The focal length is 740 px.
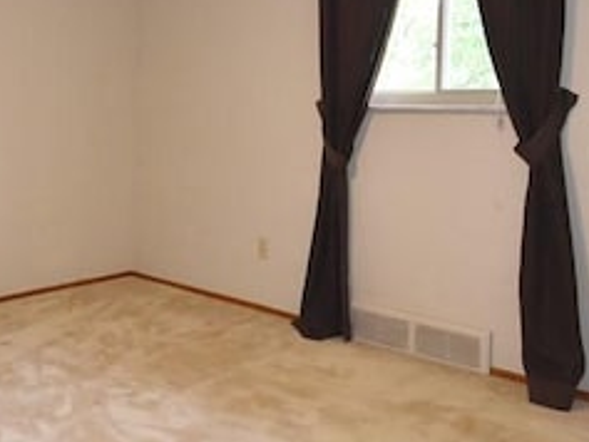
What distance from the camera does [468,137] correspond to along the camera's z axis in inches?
144

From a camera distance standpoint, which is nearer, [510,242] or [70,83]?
[510,242]

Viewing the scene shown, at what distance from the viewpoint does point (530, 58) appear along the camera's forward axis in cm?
338

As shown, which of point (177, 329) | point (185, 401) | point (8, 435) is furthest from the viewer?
point (177, 329)

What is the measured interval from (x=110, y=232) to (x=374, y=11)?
2302 millimetres

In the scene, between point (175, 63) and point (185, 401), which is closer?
point (185, 401)

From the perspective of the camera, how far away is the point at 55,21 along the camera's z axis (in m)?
4.33

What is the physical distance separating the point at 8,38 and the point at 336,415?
272 centimetres

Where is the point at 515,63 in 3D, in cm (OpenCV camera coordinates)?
(92, -70, 340)

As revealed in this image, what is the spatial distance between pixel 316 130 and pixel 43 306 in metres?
1.85

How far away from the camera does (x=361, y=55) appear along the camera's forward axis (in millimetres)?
3805

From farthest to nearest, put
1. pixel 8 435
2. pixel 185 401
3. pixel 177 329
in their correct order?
pixel 177 329
pixel 185 401
pixel 8 435

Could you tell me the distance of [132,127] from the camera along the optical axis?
4967mm

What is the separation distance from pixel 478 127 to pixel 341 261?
3.12ft

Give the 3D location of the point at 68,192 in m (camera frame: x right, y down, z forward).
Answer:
(-1.44, -0.17, 4.60)

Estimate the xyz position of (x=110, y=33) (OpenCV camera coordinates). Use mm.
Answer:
(-1217, -1243, 4707)

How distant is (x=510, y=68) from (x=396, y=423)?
1550mm

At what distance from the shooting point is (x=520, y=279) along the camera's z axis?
3494 mm

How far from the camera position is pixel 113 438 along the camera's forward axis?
2.70 metres

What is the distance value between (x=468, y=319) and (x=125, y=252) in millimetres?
2319

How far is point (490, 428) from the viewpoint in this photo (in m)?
3.12

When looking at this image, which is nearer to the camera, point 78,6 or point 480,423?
point 480,423

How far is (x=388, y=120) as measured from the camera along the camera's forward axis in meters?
3.87
